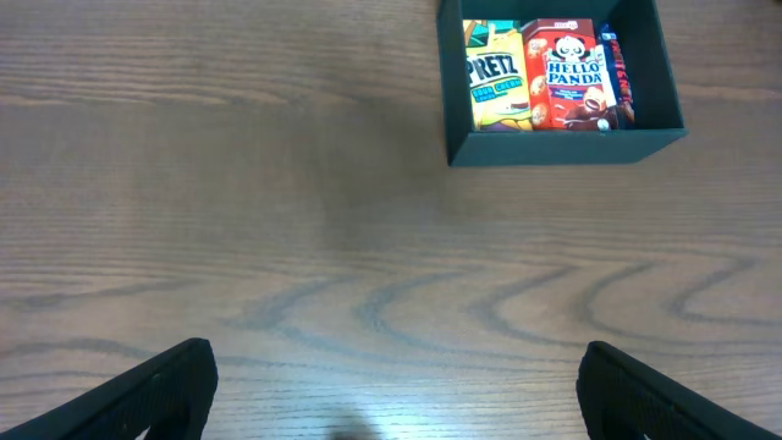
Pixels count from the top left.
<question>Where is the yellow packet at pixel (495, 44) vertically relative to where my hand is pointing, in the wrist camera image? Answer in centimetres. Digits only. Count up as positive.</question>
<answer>5.6</answer>
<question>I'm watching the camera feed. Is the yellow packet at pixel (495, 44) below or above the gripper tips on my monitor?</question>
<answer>above</answer>
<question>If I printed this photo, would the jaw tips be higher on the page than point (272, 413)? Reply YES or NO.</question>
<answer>YES</answer>
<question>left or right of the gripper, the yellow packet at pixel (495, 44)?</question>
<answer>right</answer>
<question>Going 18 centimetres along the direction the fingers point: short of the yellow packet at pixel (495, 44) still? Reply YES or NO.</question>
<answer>YES</answer>
